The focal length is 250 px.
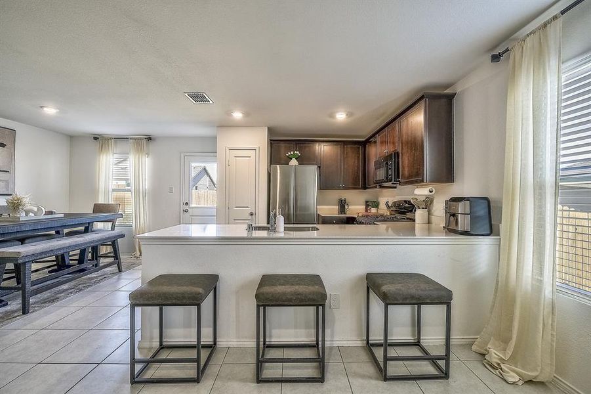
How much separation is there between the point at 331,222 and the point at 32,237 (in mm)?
4493

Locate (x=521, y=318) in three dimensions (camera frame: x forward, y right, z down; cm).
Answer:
(175, 158, 84)

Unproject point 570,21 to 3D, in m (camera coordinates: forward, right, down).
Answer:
(1.60, 1.76, -1.12)

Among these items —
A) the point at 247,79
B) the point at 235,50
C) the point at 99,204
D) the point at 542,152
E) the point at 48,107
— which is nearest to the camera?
the point at 542,152

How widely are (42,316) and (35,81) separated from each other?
98.4 inches

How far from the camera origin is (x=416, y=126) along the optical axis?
9.30ft

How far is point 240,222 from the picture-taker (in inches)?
177

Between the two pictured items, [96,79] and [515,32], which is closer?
[515,32]

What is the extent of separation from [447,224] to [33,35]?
12.5 feet

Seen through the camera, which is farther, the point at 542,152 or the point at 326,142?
the point at 326,142

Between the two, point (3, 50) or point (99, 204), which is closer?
point (3, 50)

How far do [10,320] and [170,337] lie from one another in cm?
188

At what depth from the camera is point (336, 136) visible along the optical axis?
504 cm

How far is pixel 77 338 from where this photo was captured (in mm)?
2213

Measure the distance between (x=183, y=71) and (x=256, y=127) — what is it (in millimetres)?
2014

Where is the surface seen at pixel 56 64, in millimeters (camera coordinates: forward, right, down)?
(2336, -2231, -1232)

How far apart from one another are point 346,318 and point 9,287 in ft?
12.4

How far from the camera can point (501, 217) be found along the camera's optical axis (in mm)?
2104

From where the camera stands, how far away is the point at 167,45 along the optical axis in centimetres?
204

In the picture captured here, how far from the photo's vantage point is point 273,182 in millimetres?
4473

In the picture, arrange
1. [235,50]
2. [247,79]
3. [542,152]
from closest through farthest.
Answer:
[542,152] < [235,50] < [247,79]

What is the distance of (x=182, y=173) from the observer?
5.32m

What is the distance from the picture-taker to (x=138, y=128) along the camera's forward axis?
4641 millimetres
